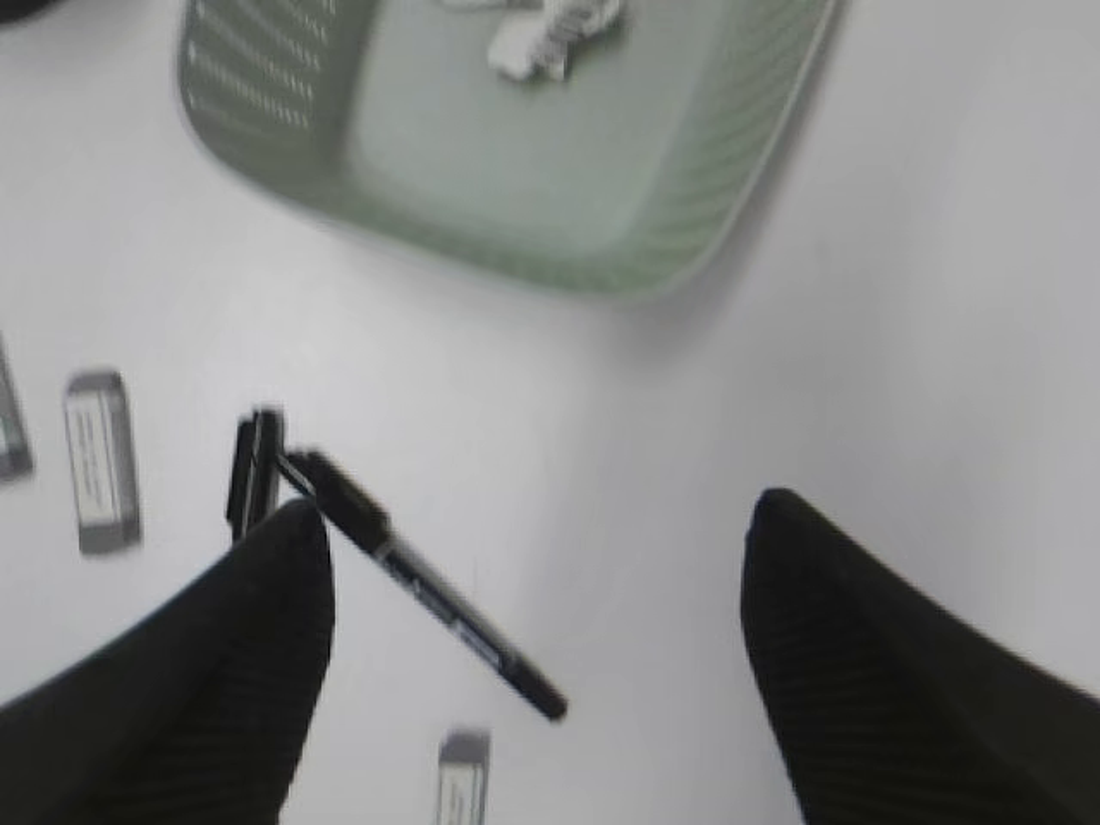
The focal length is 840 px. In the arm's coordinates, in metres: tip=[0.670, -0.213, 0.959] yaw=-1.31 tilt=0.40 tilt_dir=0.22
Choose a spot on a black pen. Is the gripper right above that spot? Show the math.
Black pen: pixel (318, 480)
Going straight down, the gripper lands at: (527, 440)
Offset right in the image ~ -0.072 m
Offset up in the image ~ -0.012 m
Image right, in the arm's axes = (cos(yaw), sin(yaw)) = (cos(-1.31), sin(-1.31)) = (0.258, -0.966)
Image up, in the arm's axes = (-sin(yaw), cos(yaw)) = (0.966, 0.258)
Move = offset right * image right + offset up * image up = -0.072 * (0.258, -0.966) + (-0.012) * (0.966, 0.258) = (-0.030, 0.066) m
Target = tip + move = (0.670, -0.213) + (-0.030, 0.066) = (0.640, -0.147) m
Length of the move = sqrt((-0.030)**2 + 0.066**2) = 0.072 m
Lined up (within 0.02 m)? 0.072 >= 0.02, so no
